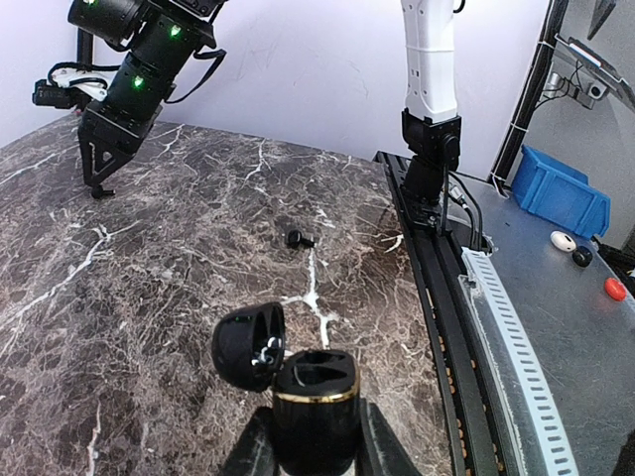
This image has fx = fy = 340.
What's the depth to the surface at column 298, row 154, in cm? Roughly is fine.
60 centimeters
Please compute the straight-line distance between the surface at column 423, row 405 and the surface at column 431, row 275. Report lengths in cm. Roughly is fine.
17 centimeters
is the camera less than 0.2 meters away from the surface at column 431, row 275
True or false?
false
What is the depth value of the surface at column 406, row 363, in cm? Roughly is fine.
26 centimeters
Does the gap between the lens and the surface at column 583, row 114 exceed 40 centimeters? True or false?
true
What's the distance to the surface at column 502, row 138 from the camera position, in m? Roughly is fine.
0.67 meters
